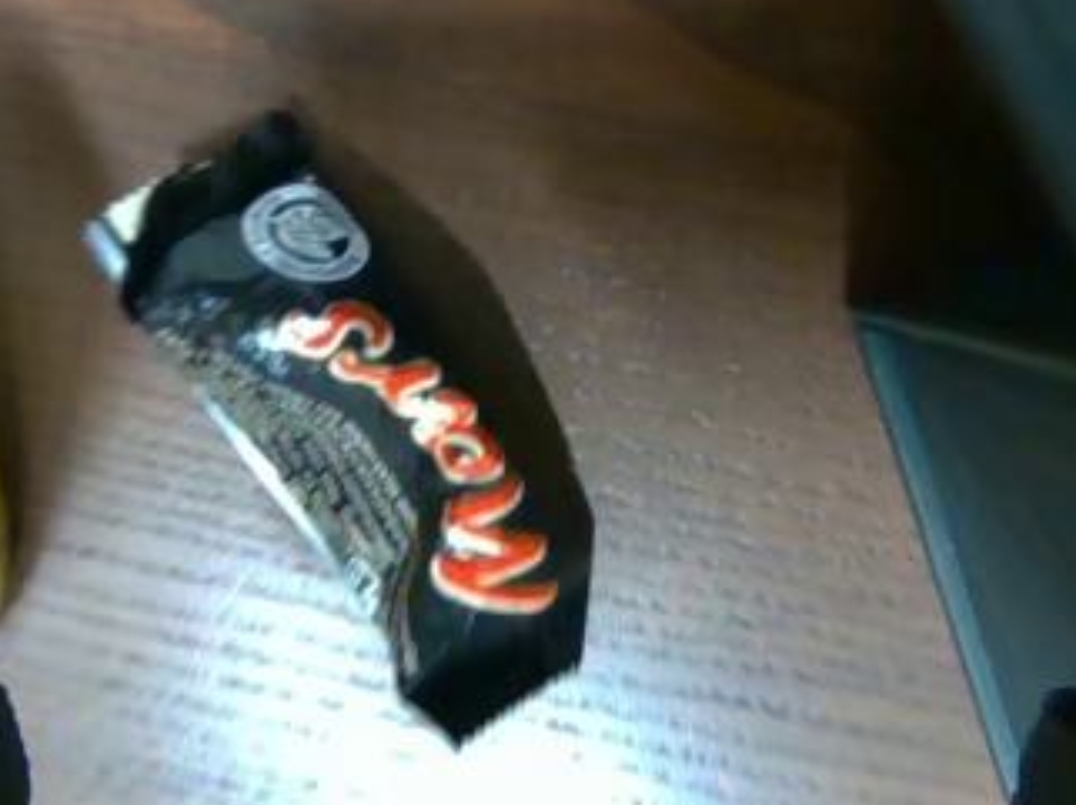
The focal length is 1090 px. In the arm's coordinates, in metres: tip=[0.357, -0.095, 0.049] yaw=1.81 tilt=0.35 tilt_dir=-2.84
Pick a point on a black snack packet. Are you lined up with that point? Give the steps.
Black snack packet: pixel (365, 379)
Spot straight below the gripper: (512, 600)
Gap right in the picture: about -0.018 m
Gap up in the picture: about 0.028 m
Picture right, in the arm's axes = (cos(yaw), sin(yaw)) = (cos(1.81), sin(1.81)) = (-0.237, 0.972)
Picture up, in the arm's axes = (-sin(yaw), cos(yaw)) = (-0.972, -0.237)
Move = gap right * picture right + gap up * picture up = -0.018 * (-0.237, 0.972) + 0.028 * (-0.972, -0.237) = (-0.023, -0.024) m
New position = tip + move = (0.357, -0.095) + (-0.023, -0.024) = (0.334, -0.119) m
Distance to move = sqrt((-0.023)^2 + (-0.024)^2) = 0.033 m
Lined up (within 0.02 m)? 0.033 >= 0.02, so no
